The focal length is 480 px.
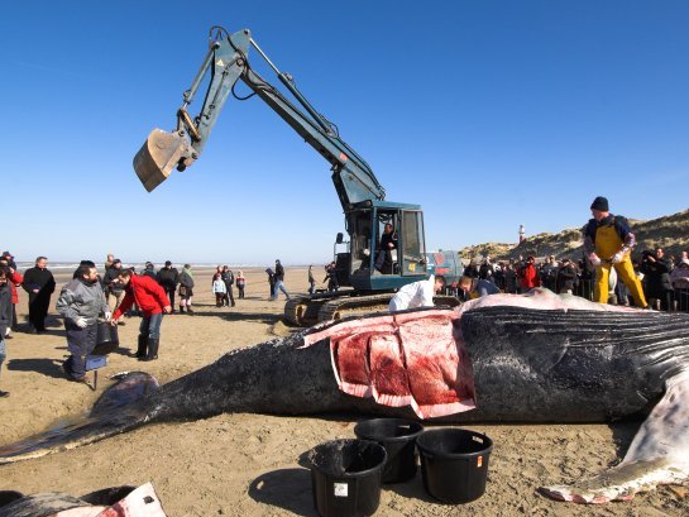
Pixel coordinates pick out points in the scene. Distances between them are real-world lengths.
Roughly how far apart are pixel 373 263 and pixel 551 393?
8.05m

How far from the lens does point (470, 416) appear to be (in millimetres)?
5310

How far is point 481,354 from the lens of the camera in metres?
5.26

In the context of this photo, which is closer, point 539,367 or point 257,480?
point 257,480

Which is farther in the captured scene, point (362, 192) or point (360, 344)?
point (362, 192)

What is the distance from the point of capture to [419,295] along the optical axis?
7.40 m

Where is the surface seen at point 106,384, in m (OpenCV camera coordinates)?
(-3.94, 2.12, 8.41)

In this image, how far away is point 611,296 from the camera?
12.2 metres

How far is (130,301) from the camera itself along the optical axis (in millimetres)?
9908

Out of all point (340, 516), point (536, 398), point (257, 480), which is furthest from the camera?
point (536, 398)

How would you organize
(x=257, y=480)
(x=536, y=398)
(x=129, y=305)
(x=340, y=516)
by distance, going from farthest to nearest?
1. (x=129, y=305)
2. (x=536, y=398)
3. (x=257, y=480)
4. (x=340, y=516)

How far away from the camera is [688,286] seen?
1293 centimetres

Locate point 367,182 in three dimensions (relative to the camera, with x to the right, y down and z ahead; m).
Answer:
(0.75, -2.37, 15.06)

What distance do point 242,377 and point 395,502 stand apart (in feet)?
9.50

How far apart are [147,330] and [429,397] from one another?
21.8 feet

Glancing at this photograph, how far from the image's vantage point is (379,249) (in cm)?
1322

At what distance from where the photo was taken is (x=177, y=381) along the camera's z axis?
6.43 m

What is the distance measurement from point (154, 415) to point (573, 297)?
5.46 m

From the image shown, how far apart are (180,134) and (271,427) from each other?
25.0 feet

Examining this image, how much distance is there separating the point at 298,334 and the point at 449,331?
189cm

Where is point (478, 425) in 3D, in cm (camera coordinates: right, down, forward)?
(154, 191, 540)

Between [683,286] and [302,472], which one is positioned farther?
[683,286]

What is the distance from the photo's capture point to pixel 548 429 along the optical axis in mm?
5069
